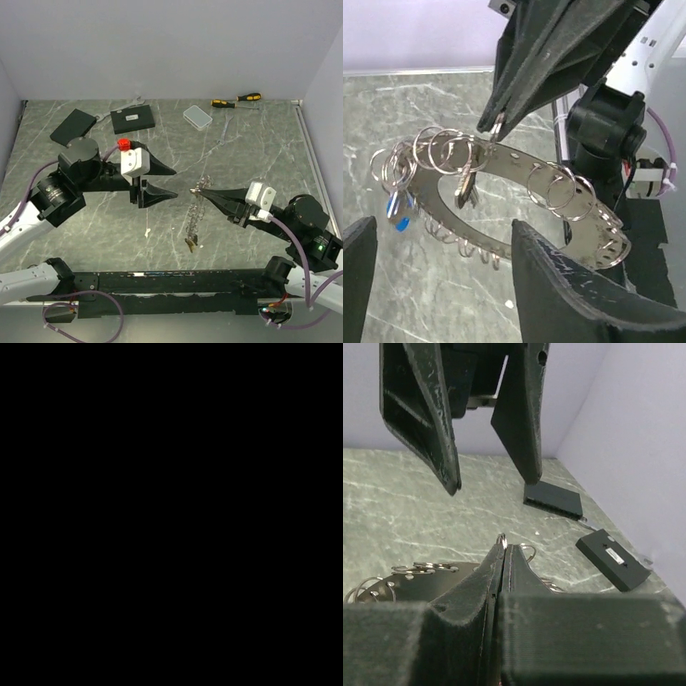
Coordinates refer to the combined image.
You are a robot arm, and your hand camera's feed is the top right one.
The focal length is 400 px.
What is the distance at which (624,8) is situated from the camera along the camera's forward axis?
0.197m

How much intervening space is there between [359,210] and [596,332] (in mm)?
547

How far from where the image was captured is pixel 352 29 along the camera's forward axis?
2.328ft

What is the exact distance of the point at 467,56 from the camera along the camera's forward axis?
0.775m

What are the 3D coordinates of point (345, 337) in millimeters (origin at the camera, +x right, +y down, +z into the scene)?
(-45, 45, 101)

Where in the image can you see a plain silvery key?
[467, 187]

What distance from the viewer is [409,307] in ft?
1.550

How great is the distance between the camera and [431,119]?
66.0cm

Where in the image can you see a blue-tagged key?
(396, 210)

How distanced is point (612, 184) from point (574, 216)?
387mm

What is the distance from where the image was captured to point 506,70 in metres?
0.176

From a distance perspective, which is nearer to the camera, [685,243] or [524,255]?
[524,255]

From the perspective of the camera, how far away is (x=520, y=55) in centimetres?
17.5

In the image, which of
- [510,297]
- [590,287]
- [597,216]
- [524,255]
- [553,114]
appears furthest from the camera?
[553,114]

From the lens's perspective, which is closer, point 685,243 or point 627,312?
point 627,312

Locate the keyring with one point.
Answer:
[513, 205]

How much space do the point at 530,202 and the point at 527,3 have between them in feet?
1.245

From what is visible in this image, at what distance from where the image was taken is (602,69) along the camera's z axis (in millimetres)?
231

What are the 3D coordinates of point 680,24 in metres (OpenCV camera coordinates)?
(0.183, -0.165, 0.480)

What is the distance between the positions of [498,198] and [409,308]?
19.3 centimetres
